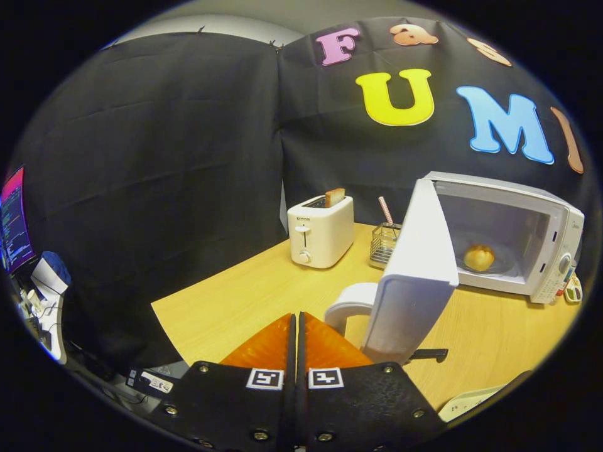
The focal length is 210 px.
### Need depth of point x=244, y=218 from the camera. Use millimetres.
890 millimetres

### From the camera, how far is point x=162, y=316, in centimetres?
32.9 centimetres

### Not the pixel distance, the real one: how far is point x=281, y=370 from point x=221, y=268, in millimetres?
860 millimetres

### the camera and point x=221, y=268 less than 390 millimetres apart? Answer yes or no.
No

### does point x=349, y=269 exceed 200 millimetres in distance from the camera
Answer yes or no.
Yes

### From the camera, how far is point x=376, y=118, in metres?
0.647 metres

